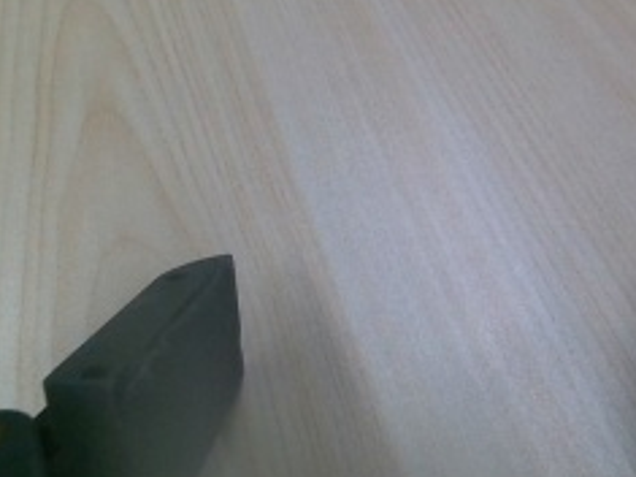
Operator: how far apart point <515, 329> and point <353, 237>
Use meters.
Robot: Roughly 0.04 meters
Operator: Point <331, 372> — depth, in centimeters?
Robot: Roughly 10 centimeters
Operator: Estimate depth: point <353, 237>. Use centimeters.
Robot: Roughly 12 centimeters
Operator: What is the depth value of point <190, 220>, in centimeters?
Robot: Roughly 13 centimeters
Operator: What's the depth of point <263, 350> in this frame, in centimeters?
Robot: Roughly 11 centimeters
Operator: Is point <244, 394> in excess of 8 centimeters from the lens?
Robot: Yes
